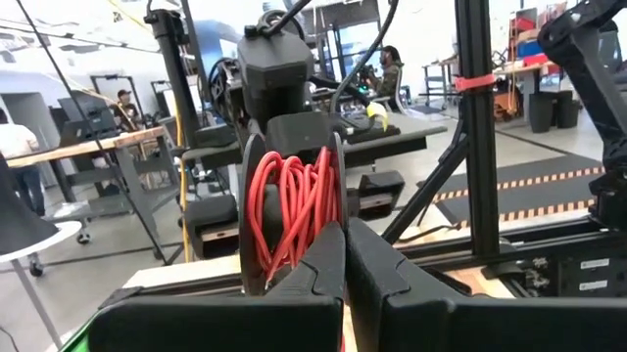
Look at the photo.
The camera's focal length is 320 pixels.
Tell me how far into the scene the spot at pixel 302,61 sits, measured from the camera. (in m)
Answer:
0.26 m
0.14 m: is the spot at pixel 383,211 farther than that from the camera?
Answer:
yes
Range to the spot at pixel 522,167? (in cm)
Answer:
282 cm
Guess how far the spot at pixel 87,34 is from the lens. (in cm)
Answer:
433 cm
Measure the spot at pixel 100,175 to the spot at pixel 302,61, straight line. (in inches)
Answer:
136 in
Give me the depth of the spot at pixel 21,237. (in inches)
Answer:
59 in
